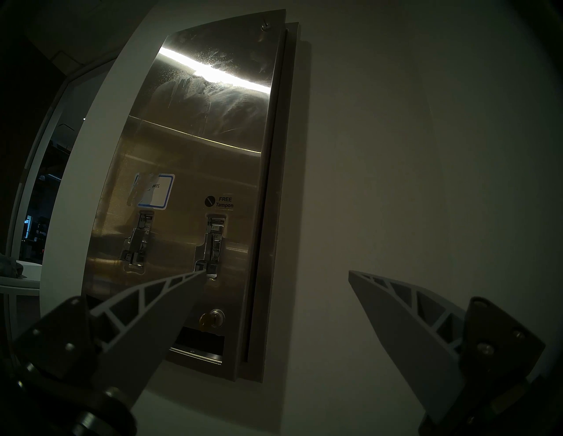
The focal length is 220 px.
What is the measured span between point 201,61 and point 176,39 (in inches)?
6.03

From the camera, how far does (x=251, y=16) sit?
40.0cm

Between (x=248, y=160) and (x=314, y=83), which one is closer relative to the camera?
(x=248, y=160)

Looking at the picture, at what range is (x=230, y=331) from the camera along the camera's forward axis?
0.249 meters

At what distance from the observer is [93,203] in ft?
1.367

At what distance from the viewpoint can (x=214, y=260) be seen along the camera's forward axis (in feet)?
0.907

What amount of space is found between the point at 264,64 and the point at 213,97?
10.7 cm

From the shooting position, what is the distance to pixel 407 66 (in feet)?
1.195

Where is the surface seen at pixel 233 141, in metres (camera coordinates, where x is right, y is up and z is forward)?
(-0.067, 0.113, 0.318)

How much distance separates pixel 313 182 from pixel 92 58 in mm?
2011

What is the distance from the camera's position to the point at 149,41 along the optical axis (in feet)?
1.853

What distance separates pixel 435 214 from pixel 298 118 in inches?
10.62

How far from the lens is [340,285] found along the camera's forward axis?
0.281m

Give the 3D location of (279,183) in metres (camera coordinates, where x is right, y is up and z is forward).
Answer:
(0.002, 0.052, 0.339)

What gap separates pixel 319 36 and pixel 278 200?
40.1 cm

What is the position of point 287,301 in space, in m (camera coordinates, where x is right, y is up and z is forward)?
(0.013, -0.116, 0.287)

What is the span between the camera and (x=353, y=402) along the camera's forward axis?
0.232 m

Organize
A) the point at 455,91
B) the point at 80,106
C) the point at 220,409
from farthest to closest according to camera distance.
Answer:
1. the point at 80,106
2. the point at 455,91
3. the point at 220,409

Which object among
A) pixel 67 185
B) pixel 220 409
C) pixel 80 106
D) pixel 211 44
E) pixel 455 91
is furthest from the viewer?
pixel 80 106

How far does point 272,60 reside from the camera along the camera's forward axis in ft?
1.141

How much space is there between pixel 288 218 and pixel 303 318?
142 mm

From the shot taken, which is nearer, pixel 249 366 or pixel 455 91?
pixel 249 366

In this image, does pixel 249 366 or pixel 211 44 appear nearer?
pixel 249 366
